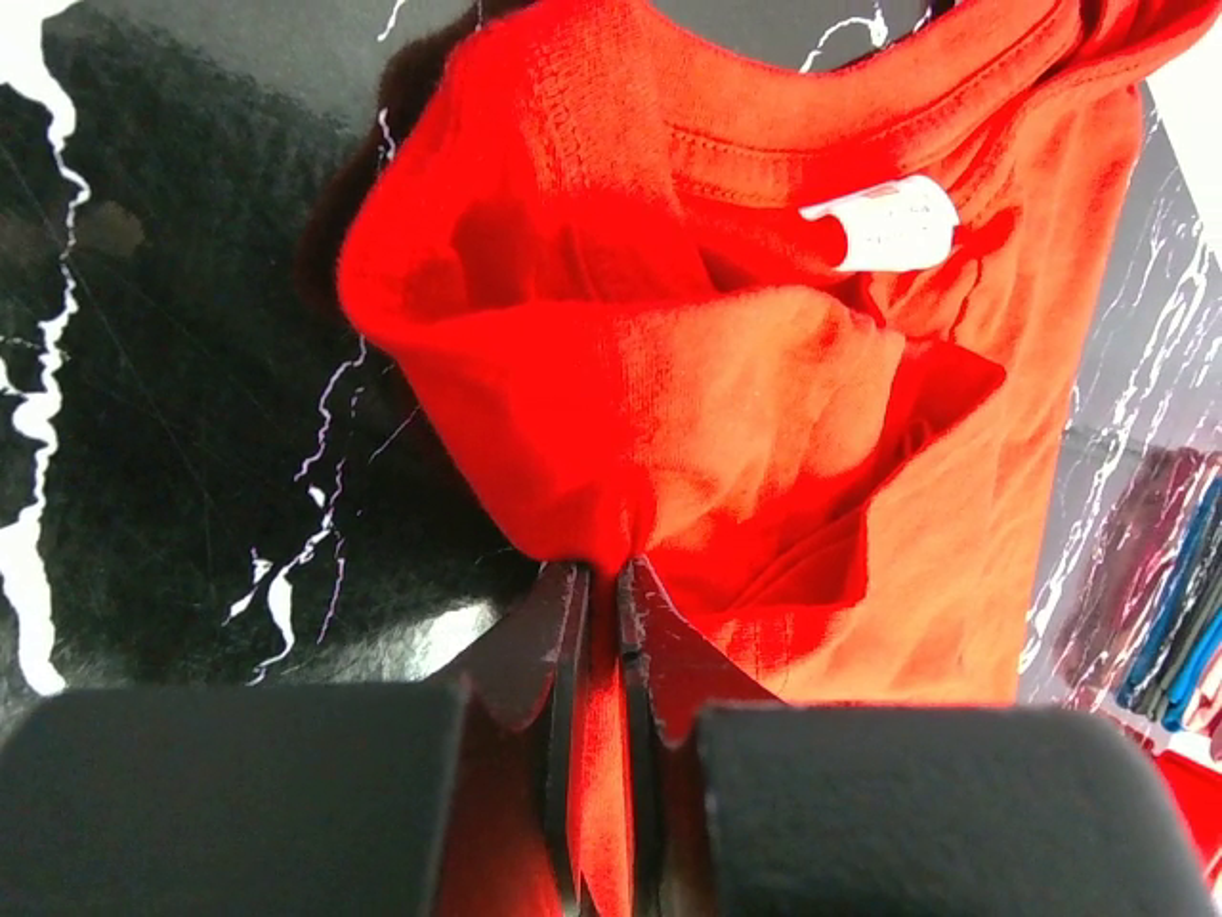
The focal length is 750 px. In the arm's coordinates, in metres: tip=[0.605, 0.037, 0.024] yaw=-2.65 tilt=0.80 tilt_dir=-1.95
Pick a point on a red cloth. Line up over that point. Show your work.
Red cloth: pixel (625, 335)
Going straight down, the gripper lands at: (584, 549)
Error right in the picture: about -0.006 m (as if seen from straight overhead; perspective puts the point's pixel right of the landing spot)
Error up in the picture: about 0.048 m
Picture right, in the arm's axes = (cos(yaw), sin(yaw)) = (cos(-2.65), sin(-2.65)) = (-0.882, -0.472)
Picture up, in the arm's axes = (-sin(yaw), cos(yaw)) = (0.472, -0.882)
Move = error right * picture right + error up * picture up = -0.006 * (-0.882, -0.472) + 0.048 * (0.472, -0.882) = (0.028, -0.040) m
Goal = tip + move = (0.605, 0.037) + (0.028, -0.040) = (0.633, -0.003) m
Length of the move = sqrt(0.028^2 + (-0.040)^2) = 0.049 m
Already lined up (within 0.02 m)? 0.049 >= 0.02, so no
